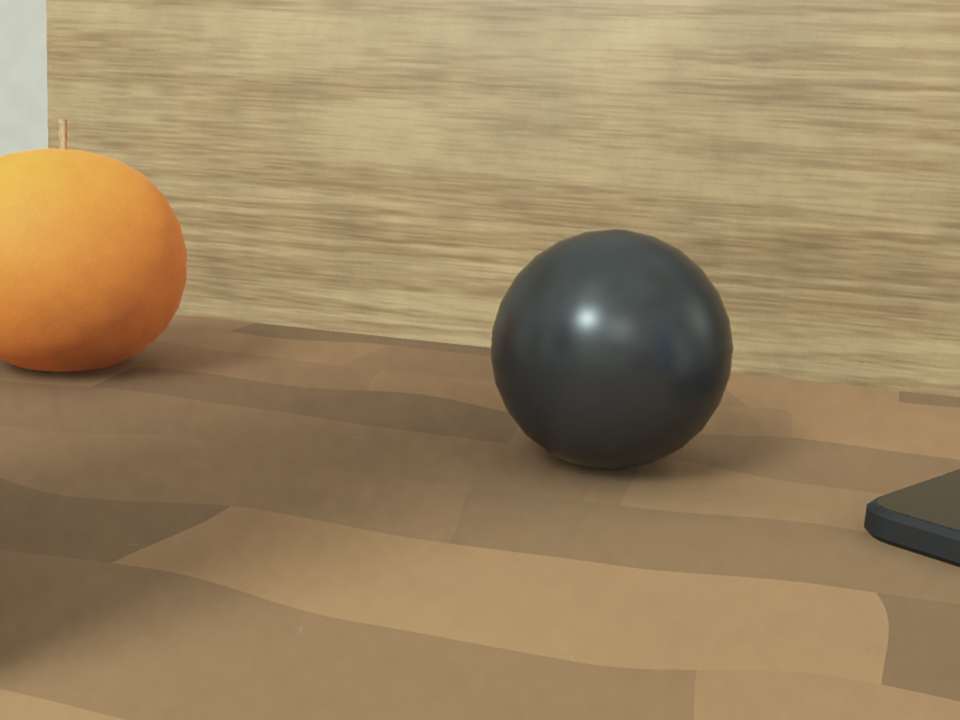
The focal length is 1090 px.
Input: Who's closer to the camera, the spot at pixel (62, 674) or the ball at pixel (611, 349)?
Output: The spot at pixel (62, 674), it seems.
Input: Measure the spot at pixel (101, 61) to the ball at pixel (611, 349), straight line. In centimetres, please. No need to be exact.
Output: The distance is about 49 cm.
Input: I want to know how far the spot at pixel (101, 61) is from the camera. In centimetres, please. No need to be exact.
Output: 65 cm from the camera.
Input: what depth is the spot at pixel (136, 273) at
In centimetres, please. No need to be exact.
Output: Close to 36 cm.
